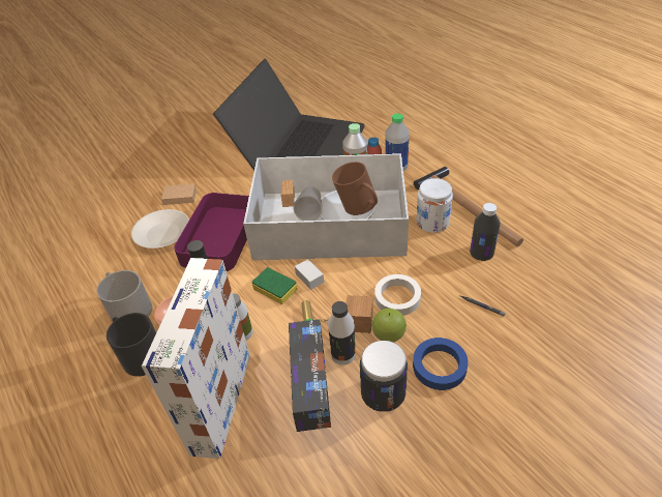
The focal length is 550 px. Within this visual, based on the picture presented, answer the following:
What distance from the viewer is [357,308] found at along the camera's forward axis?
116.6 cm

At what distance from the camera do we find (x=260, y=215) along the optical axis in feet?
4.808

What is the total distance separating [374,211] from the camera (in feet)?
4.805

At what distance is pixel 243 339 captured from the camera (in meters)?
1.109

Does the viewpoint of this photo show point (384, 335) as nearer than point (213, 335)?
No

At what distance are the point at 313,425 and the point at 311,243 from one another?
17.76 inches

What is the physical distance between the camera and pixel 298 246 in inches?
52.41

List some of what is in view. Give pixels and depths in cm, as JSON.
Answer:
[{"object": "laptop", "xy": [276, 121], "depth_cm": 171.4}, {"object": "jar", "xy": [433, 205], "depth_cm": 132.7}, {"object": "mug", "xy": [122, 289], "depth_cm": 127.8}]

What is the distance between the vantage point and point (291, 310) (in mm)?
1246

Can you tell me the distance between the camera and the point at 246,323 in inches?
45.88

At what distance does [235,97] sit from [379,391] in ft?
3.179

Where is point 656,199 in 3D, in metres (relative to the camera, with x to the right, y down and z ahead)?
(0.874, -0.132, 1.435)

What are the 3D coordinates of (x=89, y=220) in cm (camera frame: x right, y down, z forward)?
(-64.4, -7.6, 151.6)

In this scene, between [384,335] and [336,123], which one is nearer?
[384,335]

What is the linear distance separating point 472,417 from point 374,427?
18.4 cm

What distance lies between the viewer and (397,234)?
1.295 metres

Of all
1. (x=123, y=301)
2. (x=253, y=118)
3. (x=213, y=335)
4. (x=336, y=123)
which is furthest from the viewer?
(x=336, y=123)

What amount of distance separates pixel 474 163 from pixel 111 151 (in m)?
1.108
